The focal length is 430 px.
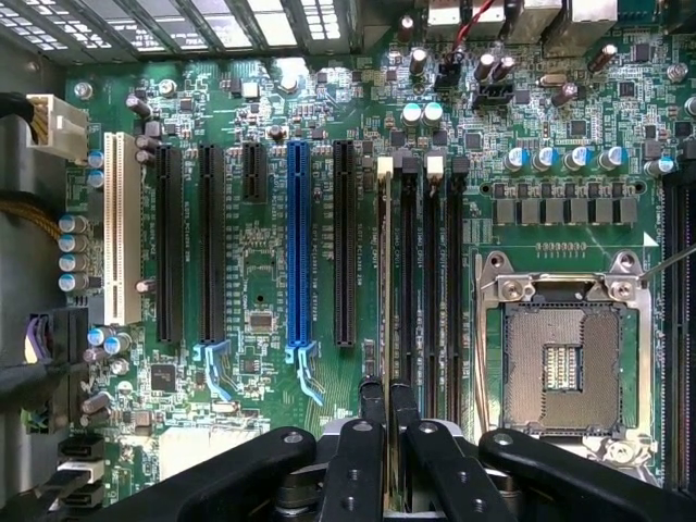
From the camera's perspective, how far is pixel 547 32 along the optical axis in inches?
7.05

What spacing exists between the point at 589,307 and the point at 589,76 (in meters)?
0.102

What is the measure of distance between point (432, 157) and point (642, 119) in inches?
3.83

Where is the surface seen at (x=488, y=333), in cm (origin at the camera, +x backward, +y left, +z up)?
(-18.9, -6.2, -3.0)

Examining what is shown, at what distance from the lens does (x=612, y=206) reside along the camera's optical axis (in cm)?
18.1

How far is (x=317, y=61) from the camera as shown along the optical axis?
19.6 cm

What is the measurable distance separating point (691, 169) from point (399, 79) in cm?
12.6

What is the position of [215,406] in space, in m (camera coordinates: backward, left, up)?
(-0.198, 0.061, -0.065)

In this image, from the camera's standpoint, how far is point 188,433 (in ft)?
0.633

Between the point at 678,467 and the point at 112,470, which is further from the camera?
the point at 112,470

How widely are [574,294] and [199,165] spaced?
0.577ft

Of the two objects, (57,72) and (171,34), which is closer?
(171,34)

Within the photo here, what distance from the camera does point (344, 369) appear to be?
19.5cm

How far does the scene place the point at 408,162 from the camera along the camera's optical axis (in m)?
0.174

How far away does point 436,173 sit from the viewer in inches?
6.80

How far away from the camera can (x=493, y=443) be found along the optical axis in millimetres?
102

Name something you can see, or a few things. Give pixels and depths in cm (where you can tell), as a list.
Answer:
- ram (384, 284)
- white clip (384, 168): 17.6 cm
- motherboard (261, 261): 19.8 cm
- bare processor socket (564, 358): 18.7 cm
